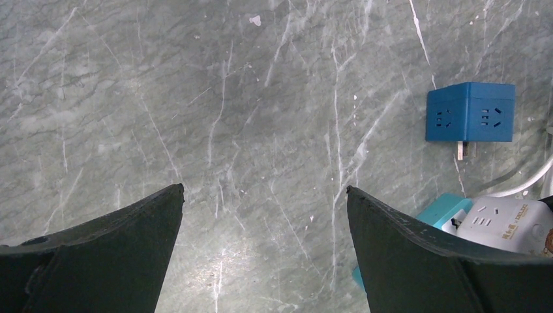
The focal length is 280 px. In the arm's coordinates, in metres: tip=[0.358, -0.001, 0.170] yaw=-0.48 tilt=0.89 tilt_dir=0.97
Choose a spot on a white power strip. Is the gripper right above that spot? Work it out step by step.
White power strip: pixel (507, 224)
Where the gripper would land: (248, 172)
Error right in the picture ≈ 0.224 m
Error up in the picture ≈ -0.040 m
Picture right, in the arm's axes = (cos(yaw), sin(yaw)) = (cos(-0.48), sin(-0.48)) = (0.887, -0.462)
Picture up, in the arm's axes = (-sin(yaw), cos(yaw)) = (0.462, 0.887)
Move = error right · picture right + error up · picture up = 0.224 · (0.887, -0.462) + (-0.040) · (0.462, 0.887) = (0.180, -0.139) m
New position = tip + move = (0.358, -0.001) + (0.180, -0.139) = (0.538, -0.140) m
Length of the move = √(0.180² + (-0.139)²) = 0.227 m
Lined up (within 0.02 m)? 0.227 ≥ 0.02, so no
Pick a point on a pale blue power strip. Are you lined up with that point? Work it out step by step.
Pale blue power strip: pixel (436, 215)
Where the gripper would land: (248, 172)
Error right in the picture ≈ 0.214 m
Error up in the picture ≈ -0.047 m
Picture right, in the arm's axes = (cos(yaw), sin(yaw)) = (cos(-0.48), sin(-0.48)) = (0.887, -0.462)
Picture up, in the arm's axes = (-sin(yaw), cos(yaw)) = (0.462, 0.887)
Move = error right · picture right + error up · picture up = 0.214 · (0.887, -0.462) + (-0.047) · (0.462, 0.887) = (0.168, -0.141) m
New position = tip + move = (0.358, -0.001) + (0.168, -0.141) = (0.526, -0.142) m
Length of the move = √(0.168² + (-0.141)²) = 0.219 m
Lined up (within 0.02 m)? 0.219 ≥ 0.02, so no
